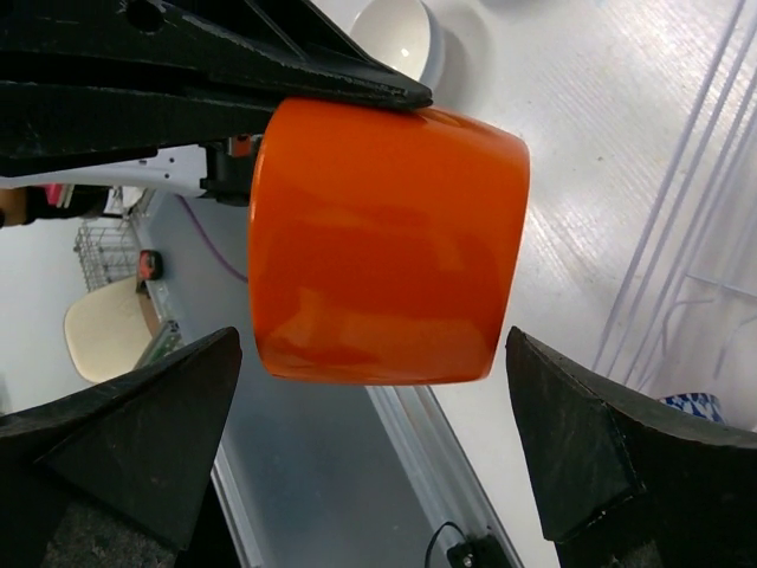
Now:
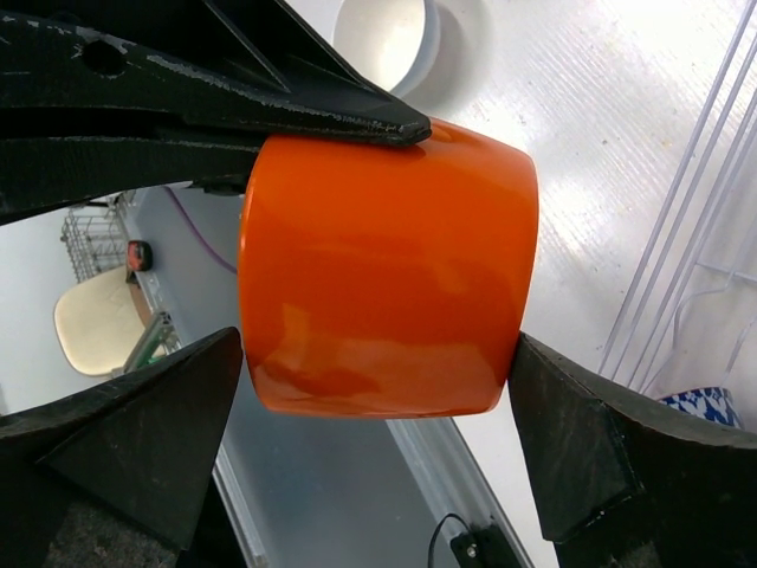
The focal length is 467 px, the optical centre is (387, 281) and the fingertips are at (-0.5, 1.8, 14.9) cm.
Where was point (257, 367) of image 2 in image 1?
[264, 338]
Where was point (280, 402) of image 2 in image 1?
[286, 369]
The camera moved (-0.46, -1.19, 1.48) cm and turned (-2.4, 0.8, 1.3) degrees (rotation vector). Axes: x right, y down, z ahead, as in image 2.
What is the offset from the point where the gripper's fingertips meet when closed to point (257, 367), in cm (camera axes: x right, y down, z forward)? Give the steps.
Same point in image 1: (264, 338)
Lens distortion: small
Without the rotation = (264, 338) rotated by (2.4, -0.8, -1.3) degrees = (259, 321)
Disparity in y = 321 - 367 = -46 px
Pixels from centre = 321 - 281 = 40 px
Depth = (focal length × move down - pixels from centre × move ahead) / disparity = (467 × (-1.19) - 40 × 1.48) / (-46) = (-555.73 - 59.2) / (-46) = -614.93 / (-46) = 13.4 cm
Right of the camera = (x - centre x) × depth / focal length = (257 - 387) × 13.4 / 467 = -3.7 cm
Down from the camera = (y - centre y) × depth / focal length = (367 - 281) × 13.4 / 467 = 2.5 cm
From the fingertips = (right, down, depth) - fingertips = (-3.7, 2.5, 13.4) - (-0.5, 1.8, 14.9) = (-3.2, 0.7, -1.5) cm
Between the fingers? maybe
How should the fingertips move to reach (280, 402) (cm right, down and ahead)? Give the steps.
Same point in image 1: (286, 369)
Lens distortion: small
Without the rotation = (286, 369) rotated by (2.4, -0.8, -1.3) degrees = (282, 351)
Disparity in y = 351 - 402 = -51 px
Pixels from centre = 351 - 281 = 70 px
Depth = (focal length × move down - pixels from centre × move ahead) / disparity = (467 × (-1.19) - 70 × 1.48) / (-51) = (-555.73 - 103.6) / (-51) = -659.33 / (-51) = 12.9 cm
Right of the camera = (x - centre x) × depth / focal length = (280 - 387) × 12.9 / 467 = -3.0 cm
Down from the camera = (y - centre y) × depth / focal length = (402 - 281) × 12.9 / 467 = 3.3 cm
From the fingertips = (right, down, depth) - fingertips = (-3.0, 3.3, 12.9) - (-0.5, 1.8, 14.9) = (-2.5, 1.5, -2.0) cm
Between the fingers? maybe
